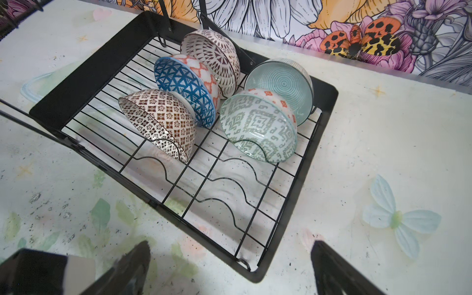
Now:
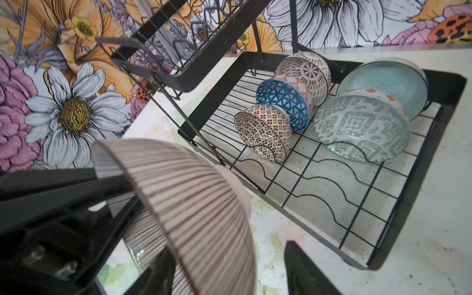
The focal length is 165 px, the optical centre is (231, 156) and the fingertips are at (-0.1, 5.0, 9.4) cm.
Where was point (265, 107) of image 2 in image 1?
[158, 95]
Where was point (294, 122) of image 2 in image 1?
[200, 115]
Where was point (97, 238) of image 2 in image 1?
out of view
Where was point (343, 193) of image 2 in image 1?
[244, 194]
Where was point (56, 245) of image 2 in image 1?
out of view
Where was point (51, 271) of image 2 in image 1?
out of view
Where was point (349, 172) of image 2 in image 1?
[251, 172]
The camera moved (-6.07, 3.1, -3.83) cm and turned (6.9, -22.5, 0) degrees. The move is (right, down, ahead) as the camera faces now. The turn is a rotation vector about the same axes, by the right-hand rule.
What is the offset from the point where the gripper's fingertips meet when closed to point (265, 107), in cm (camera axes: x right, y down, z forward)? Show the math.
Match in image 1: (158, 95)
Lens distortion: small
Without the rotation = (158, 95) rotated by (-6.9, 22.5, 0) degrees = (228, 121)
Shift in x = 228 - 265 = -37 px
Pixels from centre = 228 - 231 = -3 px
Depth = (focal length * move right - pixels from centre * move ahead) / shift = (165 * (-6.07) - (-3) * (-3.83)) / (-37) = (-1001.55 - 11.49) / (-37) = -1013.04 / (-37) = 27.4 cm
Right of the camera: about 5.7 cm
Down from the camera: about -7.6 cm
From the fingertips = (right, down, depth) - fingertips = (5.7, -7.6, 27.4) - (-0.1, 5.0, 9.4) = (5.8, -12.6, 18.0) cm
Between the fingers? no
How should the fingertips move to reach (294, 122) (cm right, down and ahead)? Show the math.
Match in image 1: (200, 115)
Lens distortion: small
Without the rotation = (200, 115) rotated by (-6.9, 22.5, 0) degrees = (266, 136)
Shift in x = 266 - 294 = -28 px
Pixels from centre = 266 - 231 = 35 px
Depth = (focal length * move right - pixels from centre * move ahead) / shift = (165 * (-6.07) - 35 * (-3.83)) / (-28) = (-1001.55 - (-134.05)) / (-28) = -867.5 / (-28) = 31.0 cm
Right of the camera: about 11.9 cm
Down from the camera: about -6.0 cm
From the fingertips = (right, down, depth) - fingertips = (11.9, -6.0, 31.0) - (-0.1, 5.0, 9.4) = (12.0, -11.0, 21.6) cm
Between the fingers? no
